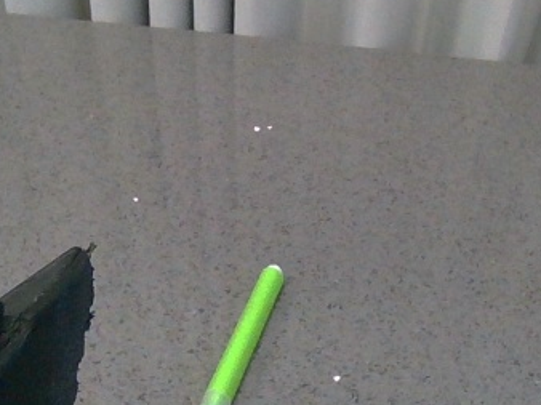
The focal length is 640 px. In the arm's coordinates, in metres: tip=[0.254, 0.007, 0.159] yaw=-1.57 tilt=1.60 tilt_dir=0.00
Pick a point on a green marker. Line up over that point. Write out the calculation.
Green marker: at (234, 360)
Going straight down, the gripper lands: below the picture
Gap right in the picture ~ -0.034 m
Gap up in the picture ~ 0.169 m
Picture right, in the arm's axes = (cos(yaw), sin(yaw)) = (cos(-1.57), sin(-1.57)) = (0.001, -1.000)
Picture up, in the arm's axes = (-sin(yaw), cos(yaw)) = (1.000, 0.001)
Move = gap right * picture right + gap up * picture up = -0.034 * (0.001, -1.000) + 0.169 * (1.000, 0.001) = (0.169, 0.034) m
New position = tip + move = (0.254, 0.007) + (0.169, 0.034) = (0.423, 0.041) m
Distance to move = sqrt(0.169**2 + 0.034**2) = 0.172 m
Already lined up (within 0.02 m)? 0.172 >= 0.02, so no
